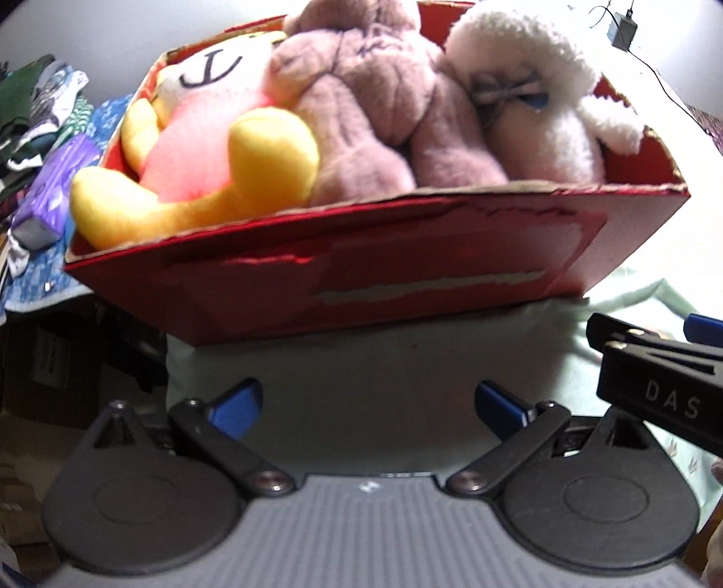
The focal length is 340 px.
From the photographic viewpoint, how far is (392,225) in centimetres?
10.5

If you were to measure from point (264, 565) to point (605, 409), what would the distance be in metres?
0.23

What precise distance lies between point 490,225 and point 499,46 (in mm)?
82

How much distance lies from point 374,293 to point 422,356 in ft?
0.22

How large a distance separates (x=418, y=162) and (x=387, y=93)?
3.2 cm

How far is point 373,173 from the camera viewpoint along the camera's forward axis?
0.10m

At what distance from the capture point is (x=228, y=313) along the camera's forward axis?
0.16m

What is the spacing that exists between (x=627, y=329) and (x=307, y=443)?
0.18 meters

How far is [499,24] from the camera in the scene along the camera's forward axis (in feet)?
0.32

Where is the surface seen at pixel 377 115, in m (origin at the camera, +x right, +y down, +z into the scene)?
(0.002, -0.074, 0.120)

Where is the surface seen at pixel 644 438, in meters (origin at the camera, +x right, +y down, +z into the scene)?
(0.077, 0.039, 0.065)

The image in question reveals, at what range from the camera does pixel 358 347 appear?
0.21m

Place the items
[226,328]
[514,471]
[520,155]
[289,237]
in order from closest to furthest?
[514,471], [289,237], [520,155], [226,328]

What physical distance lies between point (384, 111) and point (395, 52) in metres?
0.03

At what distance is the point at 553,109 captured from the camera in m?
0.11

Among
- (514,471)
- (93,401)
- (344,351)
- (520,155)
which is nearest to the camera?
(514,471)

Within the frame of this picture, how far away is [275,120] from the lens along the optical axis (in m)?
0.10

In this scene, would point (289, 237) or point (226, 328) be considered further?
point (226, 328)

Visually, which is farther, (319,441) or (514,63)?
(319,441)

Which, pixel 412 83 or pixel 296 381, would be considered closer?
pixel 412 83

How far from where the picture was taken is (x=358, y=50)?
11.6 cm

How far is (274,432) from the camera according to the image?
7.58 inches

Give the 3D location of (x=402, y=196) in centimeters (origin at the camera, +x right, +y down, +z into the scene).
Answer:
(0.9, -3.1, 9.7)
